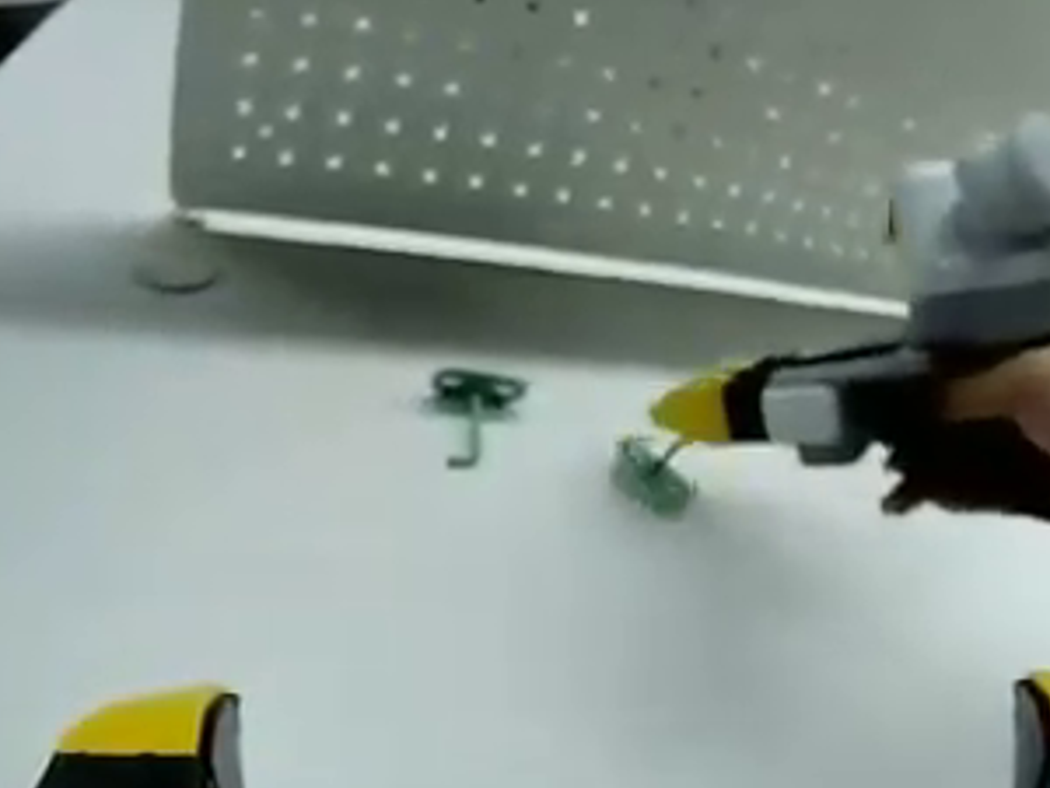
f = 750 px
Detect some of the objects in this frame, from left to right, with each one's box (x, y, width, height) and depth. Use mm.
- green plastic hook: [430, 368, 98, 101]; 338 mm
- green plastic hook: [612, 438, 84, 80]; 343 mm

